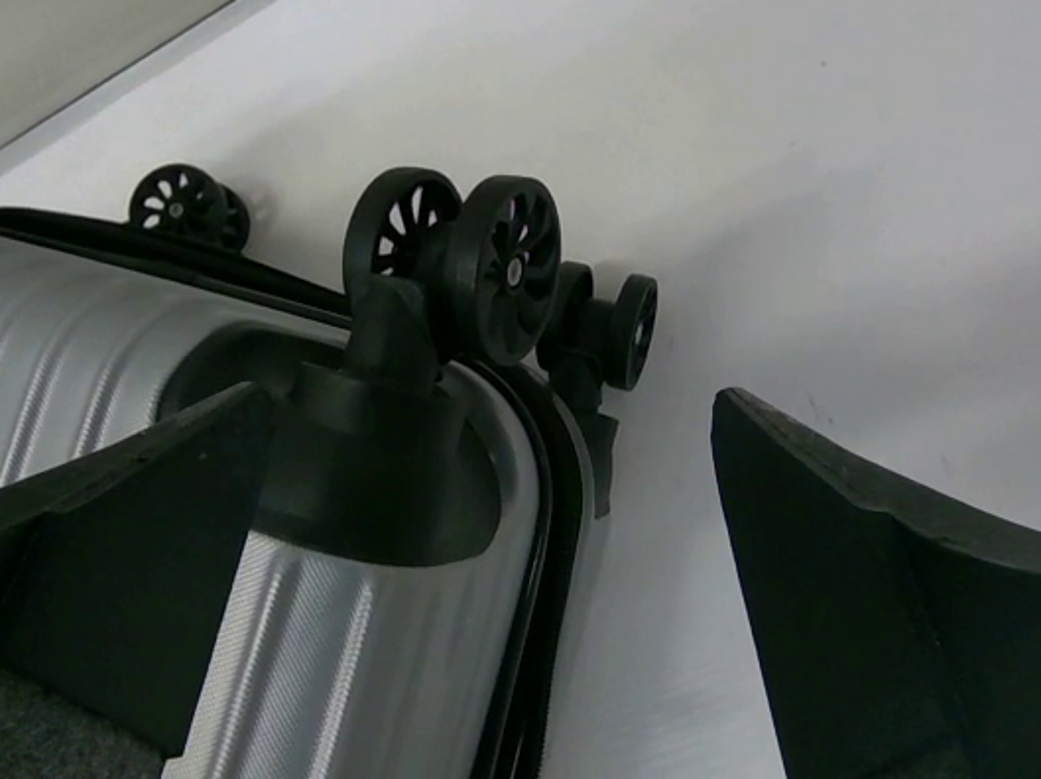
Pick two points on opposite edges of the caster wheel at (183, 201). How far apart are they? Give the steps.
Actual span ≈ 5.0 cm
Endpoints: (137, 190), (230, 213)
Span in pixels = √((230 - 137)² + (213 - 190)²) = 96 px
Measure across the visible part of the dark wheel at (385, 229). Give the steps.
Actual span ≈ 2.6 cm
Endpoints: (353, 213), (434, 253)
Span in pixels = √((434 - 353)² + (253 - 213)²) = 90 px
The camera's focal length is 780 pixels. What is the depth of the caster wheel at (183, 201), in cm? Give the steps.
Depth = focal length × actual span / span in pixels = 780 × 5.0 / 96 = 40.6 cm
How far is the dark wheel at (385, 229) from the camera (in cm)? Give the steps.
Depth = focal length × actual span / span in pixels = 780 × 2.6 / 90 = 22.5 cm
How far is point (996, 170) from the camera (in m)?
0.353
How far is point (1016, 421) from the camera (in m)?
0.330
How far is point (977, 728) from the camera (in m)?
0.065
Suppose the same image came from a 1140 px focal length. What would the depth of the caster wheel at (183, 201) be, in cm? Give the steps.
Depth = focal length × actual span / span in pixels = 1140 × 5.0 / 96 = 59.4 cm
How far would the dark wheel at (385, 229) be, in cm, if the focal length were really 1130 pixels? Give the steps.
Depth = focal length × actual span / span in pixels = 1130 × 2.6 / 90 = 32.6 cm
